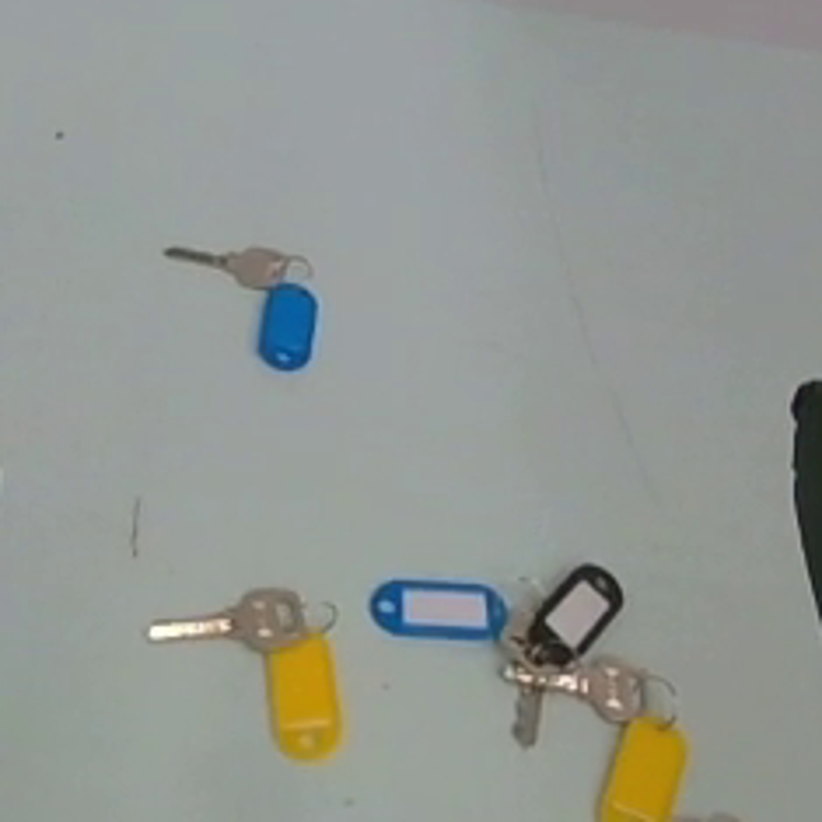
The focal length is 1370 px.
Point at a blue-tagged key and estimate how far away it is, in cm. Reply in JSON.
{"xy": [411, 606], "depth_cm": 47.9}
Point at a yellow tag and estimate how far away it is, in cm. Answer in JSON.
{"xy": [638, 809], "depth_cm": 43.9}
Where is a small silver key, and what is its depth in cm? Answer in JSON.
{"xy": [264, 617], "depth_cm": 46.5}
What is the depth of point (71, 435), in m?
0.51
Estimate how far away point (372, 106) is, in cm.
69.2
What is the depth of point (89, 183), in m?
0.61
